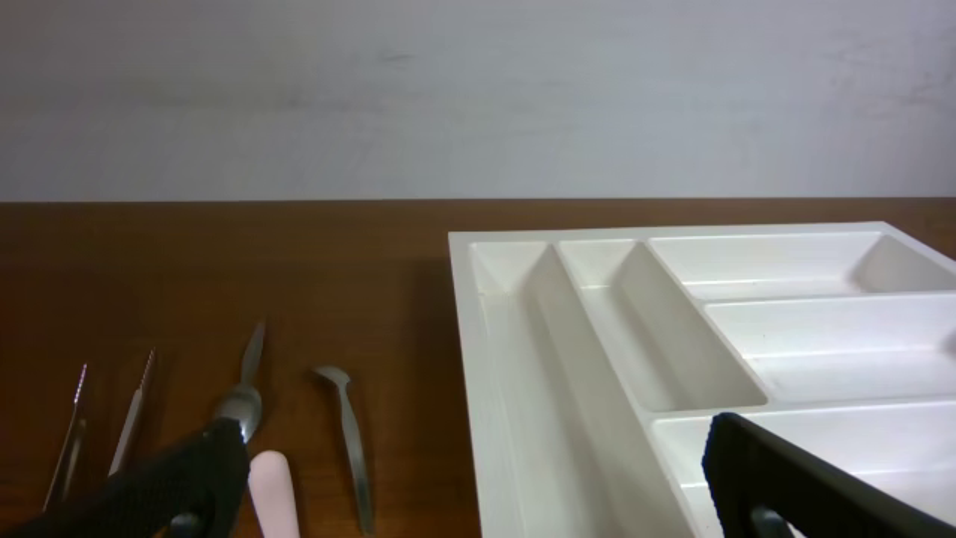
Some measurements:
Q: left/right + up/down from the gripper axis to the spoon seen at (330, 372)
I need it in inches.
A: Move the gripper 4.2 inches left and 5.8 inches down.
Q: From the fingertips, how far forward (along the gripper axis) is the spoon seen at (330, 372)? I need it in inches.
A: Around 8.2 inches forward.
